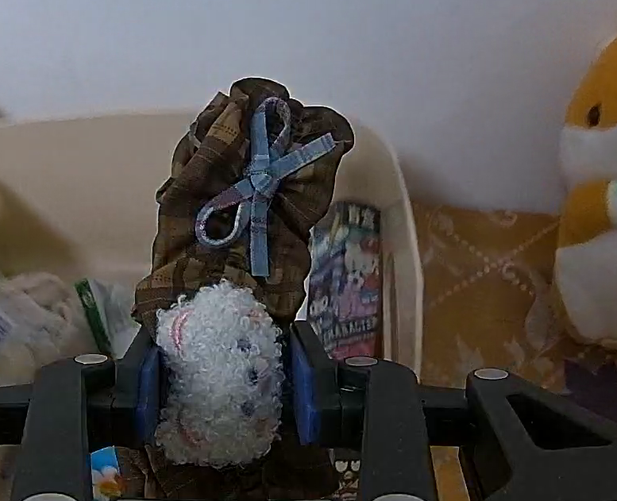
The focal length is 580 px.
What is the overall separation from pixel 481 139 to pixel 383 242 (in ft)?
0.38

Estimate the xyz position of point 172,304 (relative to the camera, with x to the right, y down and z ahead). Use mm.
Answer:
(-28, 12, 120)

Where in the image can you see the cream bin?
(403, 213)

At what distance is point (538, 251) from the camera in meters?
0.35

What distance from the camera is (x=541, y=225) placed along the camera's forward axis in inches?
14.52

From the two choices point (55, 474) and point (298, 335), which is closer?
point (55, 474)

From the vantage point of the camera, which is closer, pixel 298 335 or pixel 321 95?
pixel 298 335

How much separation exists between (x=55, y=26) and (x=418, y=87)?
21.9 centimetres

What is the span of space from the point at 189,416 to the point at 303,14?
25.9 centimetres

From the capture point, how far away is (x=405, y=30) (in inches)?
12.07

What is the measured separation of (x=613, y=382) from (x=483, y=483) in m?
0.26

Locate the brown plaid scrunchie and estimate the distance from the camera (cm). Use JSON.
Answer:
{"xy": [244, 213], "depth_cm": 12.5}

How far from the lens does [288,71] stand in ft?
1.10

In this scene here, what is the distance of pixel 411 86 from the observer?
0.33m

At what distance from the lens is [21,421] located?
0.257 ft

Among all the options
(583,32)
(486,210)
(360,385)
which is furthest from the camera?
(486,210)

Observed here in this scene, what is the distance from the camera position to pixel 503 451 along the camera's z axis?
7.1 centimetres

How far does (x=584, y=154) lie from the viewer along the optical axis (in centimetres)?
25.4

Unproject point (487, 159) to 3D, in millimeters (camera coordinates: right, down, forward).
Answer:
(115, -55, 358)
